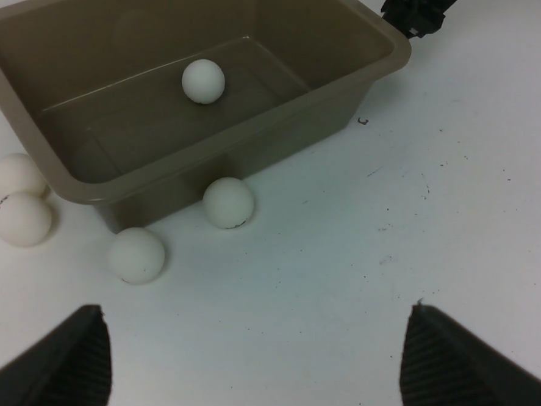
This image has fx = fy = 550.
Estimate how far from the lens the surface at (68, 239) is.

Somewhere near 45.6 cm.

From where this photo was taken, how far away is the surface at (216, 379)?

I'd estimate 38.3 cm.

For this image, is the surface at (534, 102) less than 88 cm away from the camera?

yes

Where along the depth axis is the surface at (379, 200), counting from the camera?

The depth is 50.1 cm.

